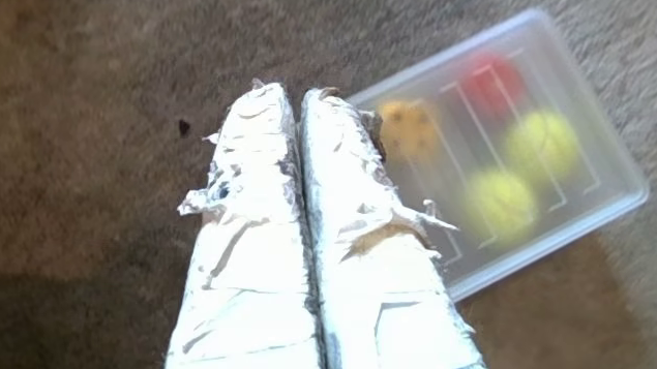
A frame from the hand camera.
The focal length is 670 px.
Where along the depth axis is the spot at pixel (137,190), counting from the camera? 59.6 centimeters
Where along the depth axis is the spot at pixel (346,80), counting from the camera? 62.9 centimeters
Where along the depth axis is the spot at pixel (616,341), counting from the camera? 64.7 centimeters
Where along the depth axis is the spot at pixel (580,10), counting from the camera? 67.0 centimeters
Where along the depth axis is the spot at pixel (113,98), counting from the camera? 60.1 centimeters
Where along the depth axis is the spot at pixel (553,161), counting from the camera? 59.0 centimeters
